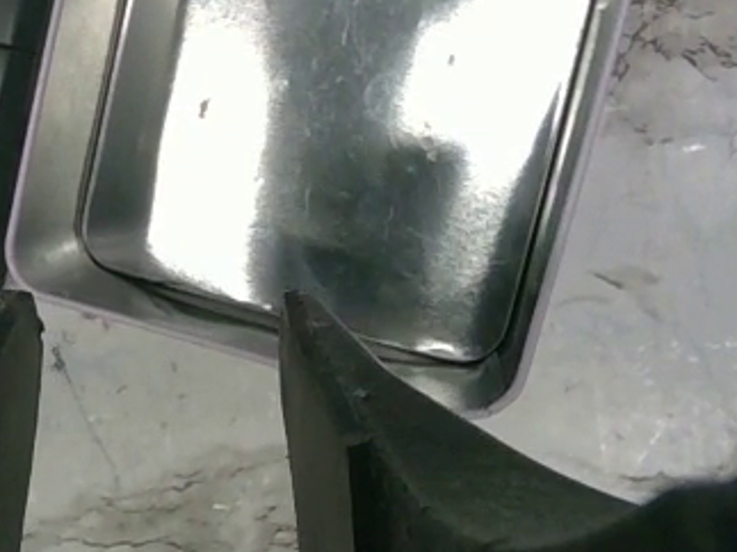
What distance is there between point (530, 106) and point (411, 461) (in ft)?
0.568

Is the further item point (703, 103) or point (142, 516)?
point (142, 516)

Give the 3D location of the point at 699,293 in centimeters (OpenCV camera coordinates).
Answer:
(7.6, 0.3, 25.2)

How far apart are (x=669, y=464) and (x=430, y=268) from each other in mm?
73

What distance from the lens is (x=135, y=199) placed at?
0.256 meters

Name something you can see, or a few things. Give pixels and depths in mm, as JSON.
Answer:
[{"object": "silver tray", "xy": [313, 92], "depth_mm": 249}]

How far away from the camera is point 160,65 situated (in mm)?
250

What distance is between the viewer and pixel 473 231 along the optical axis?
9.89 inches

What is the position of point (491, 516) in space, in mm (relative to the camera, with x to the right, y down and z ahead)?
(8, 16, 70)

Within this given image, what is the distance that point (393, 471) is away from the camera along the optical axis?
0.083m

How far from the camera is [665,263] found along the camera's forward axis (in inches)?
9.92

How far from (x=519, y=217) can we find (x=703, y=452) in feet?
0.233

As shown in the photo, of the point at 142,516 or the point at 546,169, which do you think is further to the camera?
the point at 142,516

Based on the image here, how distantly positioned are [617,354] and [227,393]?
0.098 m

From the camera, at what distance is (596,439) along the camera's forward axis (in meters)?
0.259

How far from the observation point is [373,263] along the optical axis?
25.5 centimetres

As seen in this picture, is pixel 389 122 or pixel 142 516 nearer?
pixel 389 122

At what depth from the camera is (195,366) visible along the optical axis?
0.264 meters
